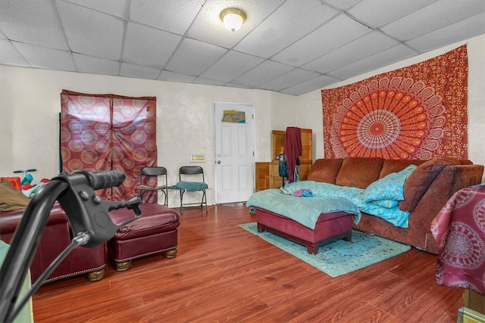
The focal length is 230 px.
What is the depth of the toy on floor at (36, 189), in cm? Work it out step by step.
Endpoints: (23, 193), (49, 179)
Physical size ≈ 38.2 cm
Size in the image = √((49 − 23)² + (193 − 179)²) = 30 px
Distance from the camera = focal length × physical size / size in the image = 230 × 38.2 / 30 = 292.9 cm
